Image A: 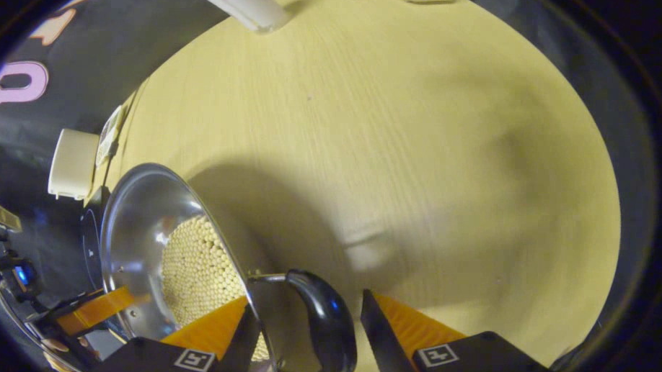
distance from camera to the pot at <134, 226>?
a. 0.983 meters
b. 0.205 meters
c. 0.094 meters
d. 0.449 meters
b. 0.205 meters

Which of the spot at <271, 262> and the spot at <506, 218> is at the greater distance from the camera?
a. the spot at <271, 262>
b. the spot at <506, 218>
a. the spot at <271, 262>

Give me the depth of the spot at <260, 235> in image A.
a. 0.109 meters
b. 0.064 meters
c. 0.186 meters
c. 0.186 meters

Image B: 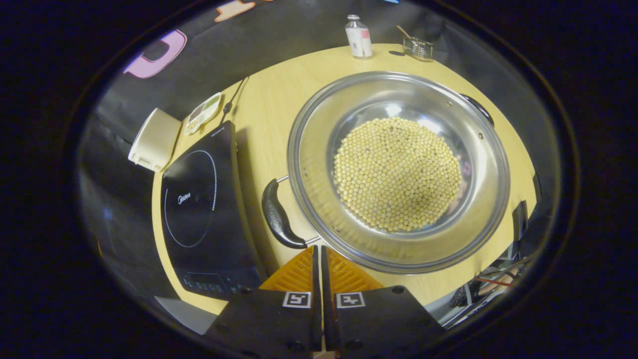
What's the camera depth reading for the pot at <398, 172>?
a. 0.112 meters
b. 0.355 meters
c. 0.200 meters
c. 0.200 meters

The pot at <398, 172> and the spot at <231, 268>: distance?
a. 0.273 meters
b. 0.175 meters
a. 0.273 meters

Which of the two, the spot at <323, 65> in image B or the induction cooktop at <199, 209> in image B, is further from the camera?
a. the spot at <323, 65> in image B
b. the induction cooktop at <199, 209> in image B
a. the spot at <323, 65> in image B

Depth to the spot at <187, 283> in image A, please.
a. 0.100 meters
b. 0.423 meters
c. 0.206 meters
c. 0.206 meters

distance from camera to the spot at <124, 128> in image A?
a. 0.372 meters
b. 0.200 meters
a. 0.372 meters

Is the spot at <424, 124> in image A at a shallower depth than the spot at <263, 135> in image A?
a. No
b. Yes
b. Yes

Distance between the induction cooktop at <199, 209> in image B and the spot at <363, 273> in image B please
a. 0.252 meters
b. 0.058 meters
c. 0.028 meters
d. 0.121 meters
a. 0.252 meters

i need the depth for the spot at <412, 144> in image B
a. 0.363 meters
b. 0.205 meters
b. 0.205 meters

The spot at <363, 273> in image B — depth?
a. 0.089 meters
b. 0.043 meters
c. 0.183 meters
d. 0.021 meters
a. 0.089 meters

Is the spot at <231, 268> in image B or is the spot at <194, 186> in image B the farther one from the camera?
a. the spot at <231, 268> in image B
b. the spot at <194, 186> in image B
b. the spot at <194, 186> in image B

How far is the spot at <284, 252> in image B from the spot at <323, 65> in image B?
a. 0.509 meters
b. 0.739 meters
a. 0.509 meters

